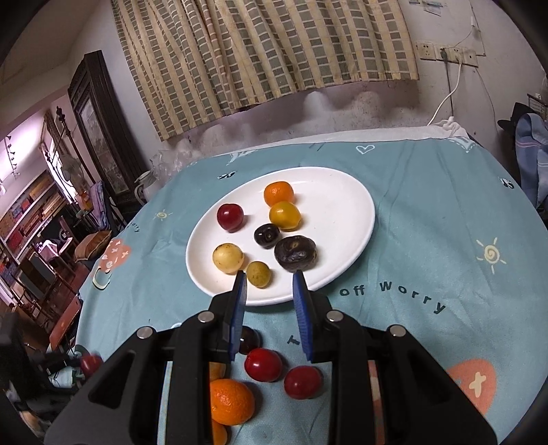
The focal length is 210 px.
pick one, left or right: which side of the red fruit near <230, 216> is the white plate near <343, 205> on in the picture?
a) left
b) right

b

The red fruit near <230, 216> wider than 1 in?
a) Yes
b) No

a

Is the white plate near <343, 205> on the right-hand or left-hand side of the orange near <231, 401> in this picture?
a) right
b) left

a

